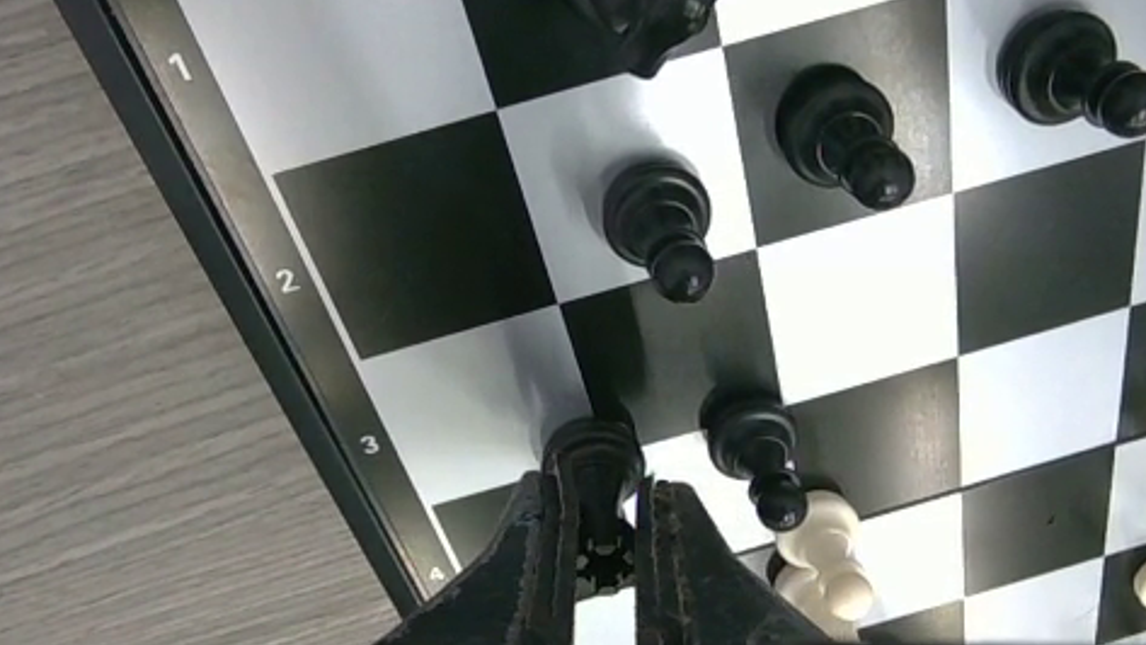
Set the gripper width for the black pawn @ [832, 117]: how wide is it? Tell me briefly.
The black pawn @ [832, 117]: about 1.5cm.
